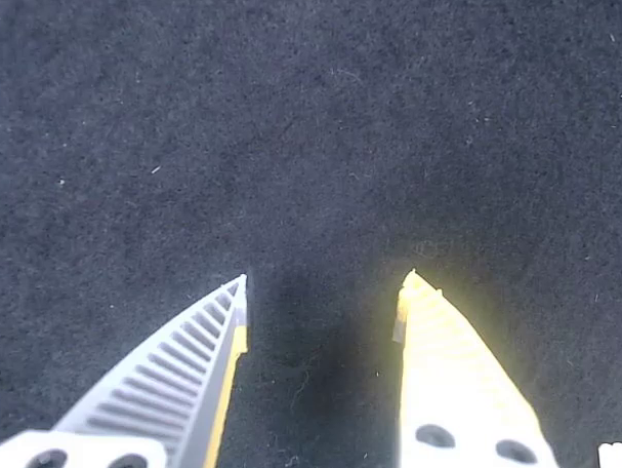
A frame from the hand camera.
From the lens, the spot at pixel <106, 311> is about 14.1 cm away.
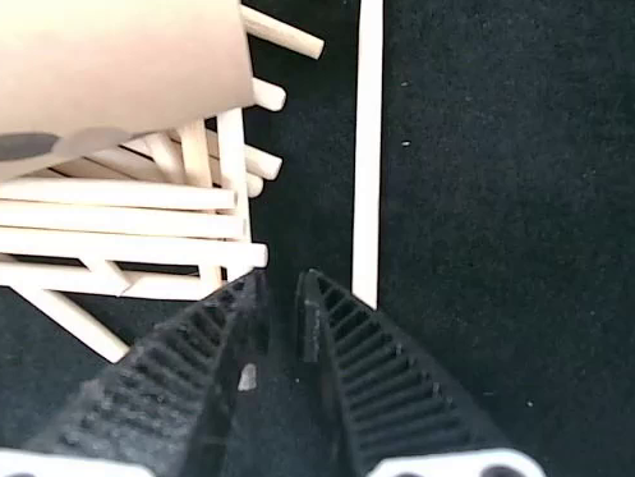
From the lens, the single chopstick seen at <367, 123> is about 13.7 cm away.
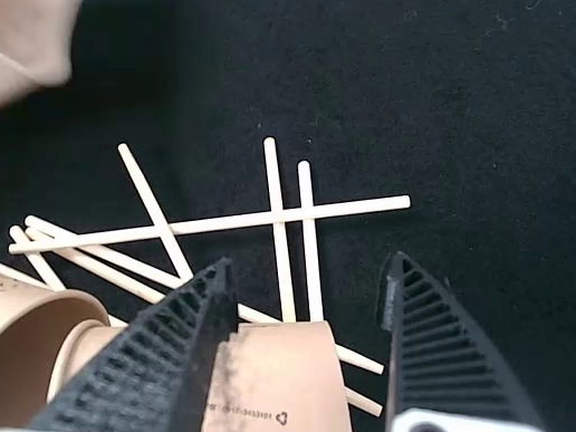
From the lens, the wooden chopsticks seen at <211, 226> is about 24.6 cm away.
